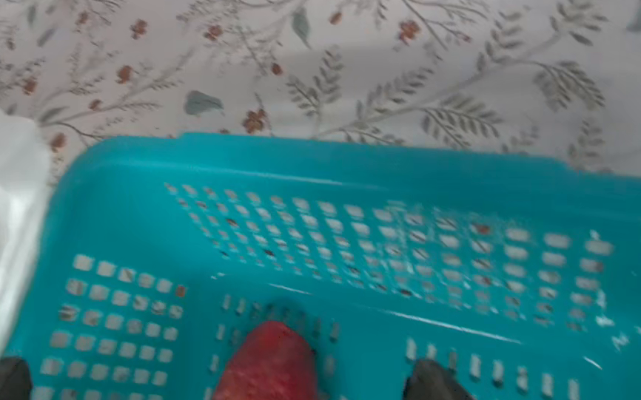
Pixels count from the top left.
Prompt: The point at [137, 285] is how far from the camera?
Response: about 25.5 cm

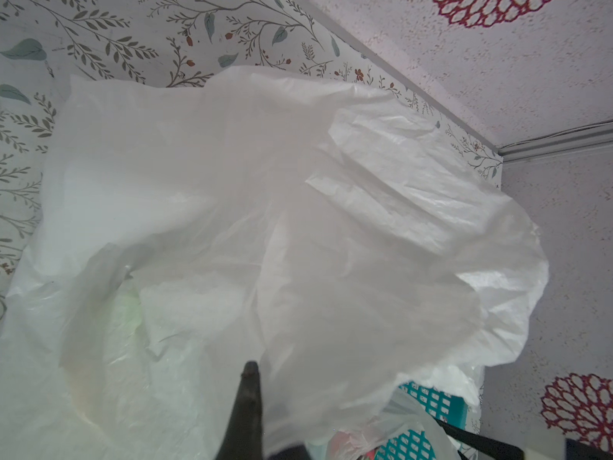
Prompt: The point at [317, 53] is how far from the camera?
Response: about 37.8 cm

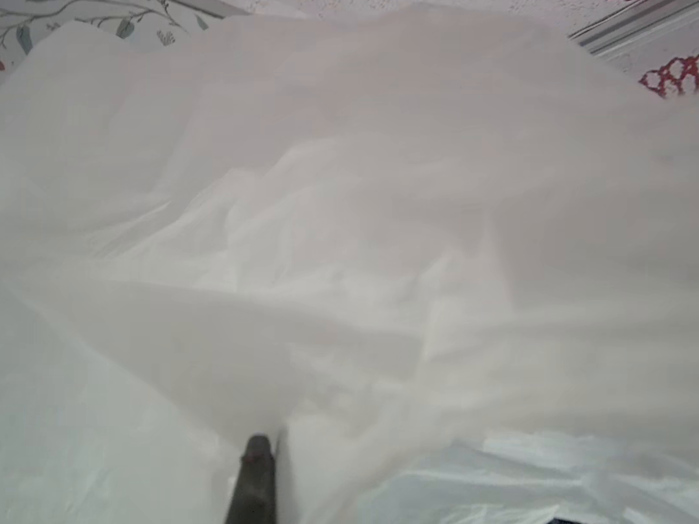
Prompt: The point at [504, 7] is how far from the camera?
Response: about 65.6 cm

